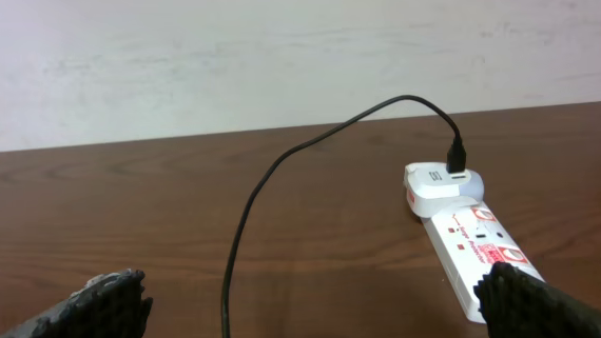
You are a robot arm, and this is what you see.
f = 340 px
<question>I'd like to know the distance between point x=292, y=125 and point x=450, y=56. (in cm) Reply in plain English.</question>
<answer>Measured point to point, point x=292, y=125 and point x=450, y=56 are 28.9 cm apart.</answer>
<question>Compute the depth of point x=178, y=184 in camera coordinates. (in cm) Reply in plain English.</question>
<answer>The camera sees point x=178, y=184 at a depth of 49.3 cm.</answer>
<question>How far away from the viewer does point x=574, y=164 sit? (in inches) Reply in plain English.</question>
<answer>Seen from the camera, point x=574, y=164 lies at a depth of 16.7 in.</answer>
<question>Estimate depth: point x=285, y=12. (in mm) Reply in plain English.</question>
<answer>Looking through the camera, point x=285, y=12 is about 532 mm away.</answer>
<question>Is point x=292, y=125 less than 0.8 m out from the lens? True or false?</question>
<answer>true</answer>
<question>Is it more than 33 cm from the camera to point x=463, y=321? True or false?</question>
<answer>false</answer>
